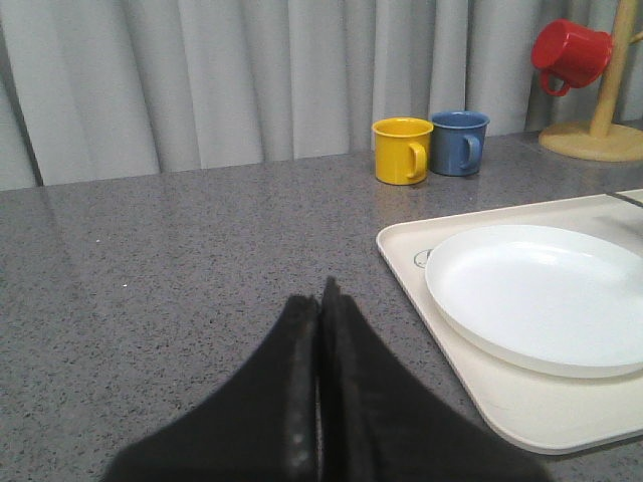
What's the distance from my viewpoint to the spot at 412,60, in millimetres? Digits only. 721
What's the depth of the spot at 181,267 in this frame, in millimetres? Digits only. 482
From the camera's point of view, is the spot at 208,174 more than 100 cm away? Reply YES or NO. NO.
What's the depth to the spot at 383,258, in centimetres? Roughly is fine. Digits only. 48
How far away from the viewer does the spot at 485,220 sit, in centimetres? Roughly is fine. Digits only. 53
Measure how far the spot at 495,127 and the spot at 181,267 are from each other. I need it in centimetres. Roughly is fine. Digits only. 55
